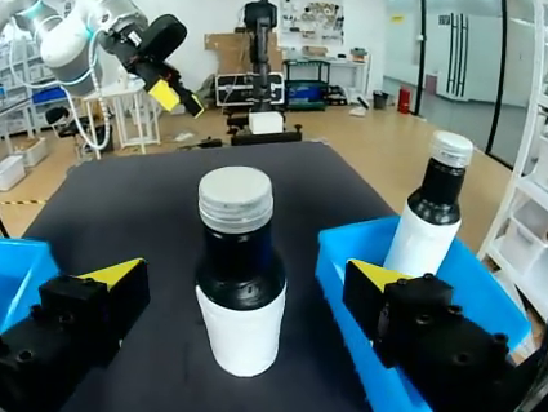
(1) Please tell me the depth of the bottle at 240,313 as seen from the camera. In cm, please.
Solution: 16.0
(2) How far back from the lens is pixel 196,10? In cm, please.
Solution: 322.0
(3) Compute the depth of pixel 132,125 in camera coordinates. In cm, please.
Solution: 283.0
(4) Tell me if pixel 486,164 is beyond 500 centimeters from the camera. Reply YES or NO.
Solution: NO
